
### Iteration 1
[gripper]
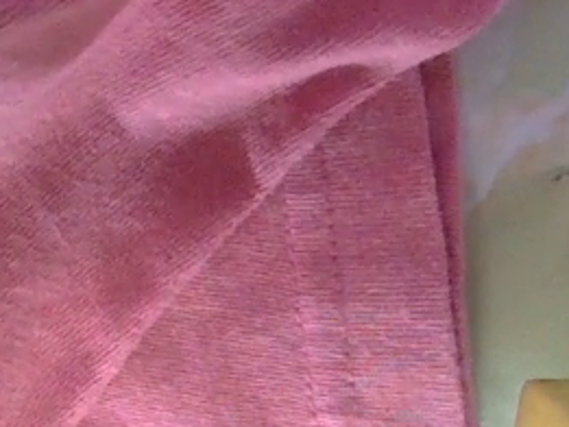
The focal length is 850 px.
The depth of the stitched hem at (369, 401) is 0.125 m.
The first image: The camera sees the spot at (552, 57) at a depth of 0.111 m.

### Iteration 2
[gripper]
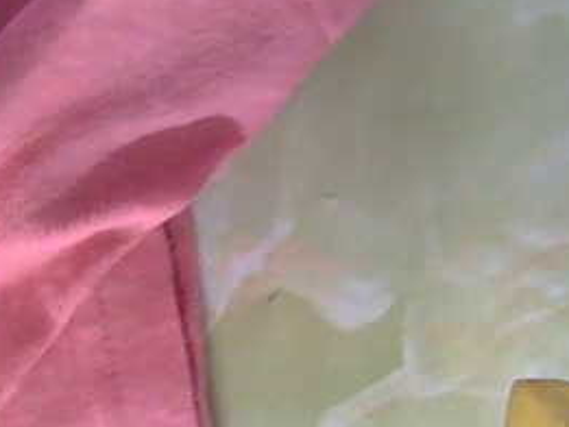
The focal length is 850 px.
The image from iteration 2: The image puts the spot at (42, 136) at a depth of 0.144 m.

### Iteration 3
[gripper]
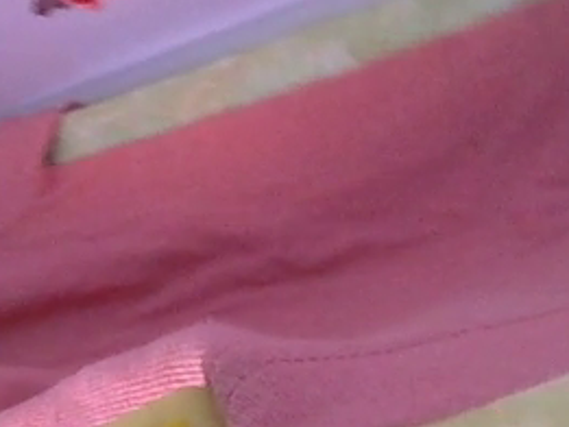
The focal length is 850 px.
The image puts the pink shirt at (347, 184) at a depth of 0.495 m.
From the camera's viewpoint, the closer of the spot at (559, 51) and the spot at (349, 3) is the spot at (559, 51).
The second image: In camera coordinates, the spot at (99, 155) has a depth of 0.148 m.

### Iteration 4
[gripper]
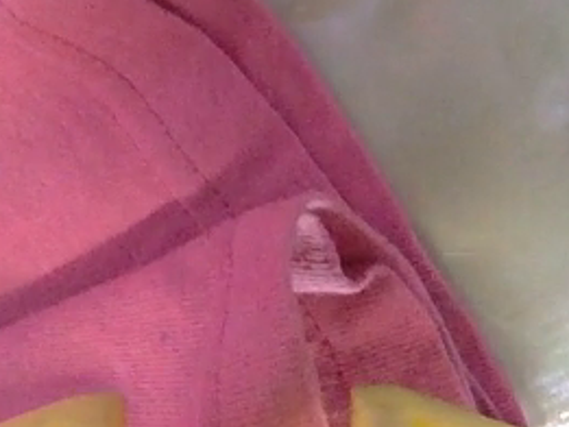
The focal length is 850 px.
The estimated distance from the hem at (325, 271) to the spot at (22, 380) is 0.053 m.
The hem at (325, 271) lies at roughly 0.115 m from the camera.

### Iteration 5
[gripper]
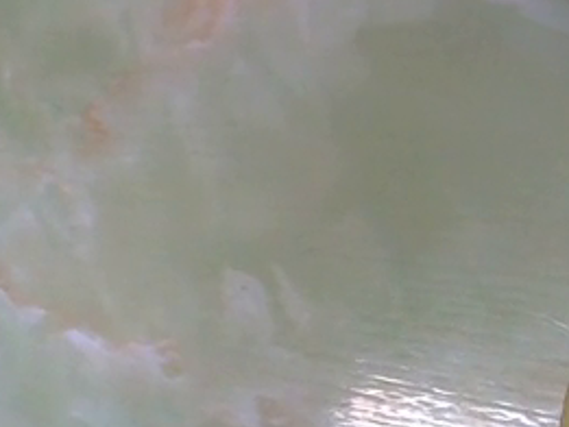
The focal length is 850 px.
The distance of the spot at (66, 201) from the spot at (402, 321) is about 0.096 m.
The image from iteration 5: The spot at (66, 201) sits 0.217 m from the camera.
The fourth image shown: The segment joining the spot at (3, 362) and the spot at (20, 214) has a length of 0.024 m.
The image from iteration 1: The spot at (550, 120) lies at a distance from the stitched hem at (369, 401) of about 0.046 m.
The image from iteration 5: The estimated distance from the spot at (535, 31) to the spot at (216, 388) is 0.110 m.
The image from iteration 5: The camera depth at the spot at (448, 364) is 0.164 m.
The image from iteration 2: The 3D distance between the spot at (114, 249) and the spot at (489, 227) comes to 0.067 m.
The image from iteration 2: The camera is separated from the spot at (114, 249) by 0.157 m.
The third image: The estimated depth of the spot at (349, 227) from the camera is 0.481 m.
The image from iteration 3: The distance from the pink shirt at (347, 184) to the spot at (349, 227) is 0.029 m.
